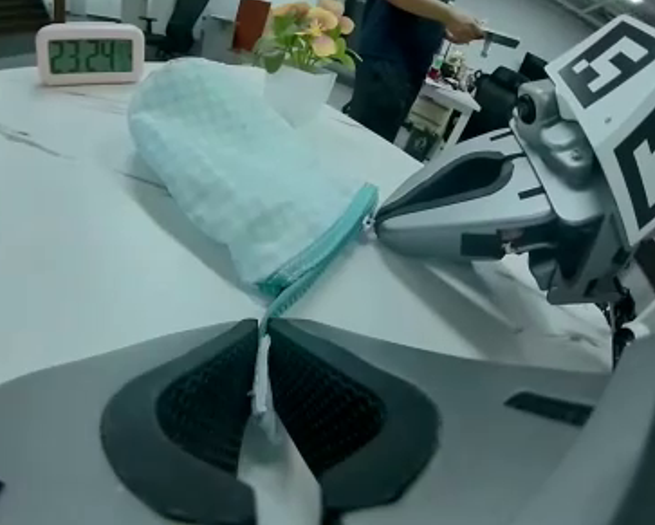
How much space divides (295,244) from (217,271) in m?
0.04

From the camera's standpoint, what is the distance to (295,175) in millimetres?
184

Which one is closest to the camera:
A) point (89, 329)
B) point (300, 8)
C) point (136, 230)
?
point (89, 329)

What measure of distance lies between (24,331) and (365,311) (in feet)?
0.53

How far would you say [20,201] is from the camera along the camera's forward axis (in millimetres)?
96

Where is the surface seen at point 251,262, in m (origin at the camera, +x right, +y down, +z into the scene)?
(-0.037, 0.001, 0.132)

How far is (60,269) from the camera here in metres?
0.09

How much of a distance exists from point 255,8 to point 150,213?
3.25m

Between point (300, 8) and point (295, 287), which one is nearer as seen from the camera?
point (295, 287)

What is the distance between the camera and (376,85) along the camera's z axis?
87.3 cm

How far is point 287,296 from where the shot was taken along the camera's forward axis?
0.14 m

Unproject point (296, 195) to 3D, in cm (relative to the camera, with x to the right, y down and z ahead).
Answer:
(-1.8, -4.1, 16.5)

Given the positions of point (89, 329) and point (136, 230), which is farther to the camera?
point (136, 230)

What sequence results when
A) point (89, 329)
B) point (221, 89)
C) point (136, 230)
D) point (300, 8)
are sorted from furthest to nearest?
point (300, 8) > point (221, 89) > point (136, 230) > point (89, 329)

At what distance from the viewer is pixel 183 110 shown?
0.14 meters

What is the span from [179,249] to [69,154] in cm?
13.0

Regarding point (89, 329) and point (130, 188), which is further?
point (130, 188)

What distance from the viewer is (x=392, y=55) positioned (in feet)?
2.61

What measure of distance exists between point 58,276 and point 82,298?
0.02m

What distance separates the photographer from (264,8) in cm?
197.6

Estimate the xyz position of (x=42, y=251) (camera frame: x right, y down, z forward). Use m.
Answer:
(-0.139, 0.005, 0.092)

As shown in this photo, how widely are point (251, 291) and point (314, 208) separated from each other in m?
0.07

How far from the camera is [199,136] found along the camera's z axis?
0.15 m
